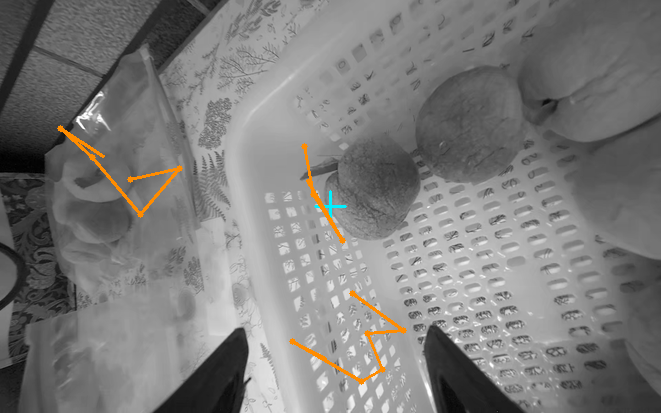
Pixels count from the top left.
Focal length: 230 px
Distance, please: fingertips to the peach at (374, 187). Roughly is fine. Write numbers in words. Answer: Eight centimetres.
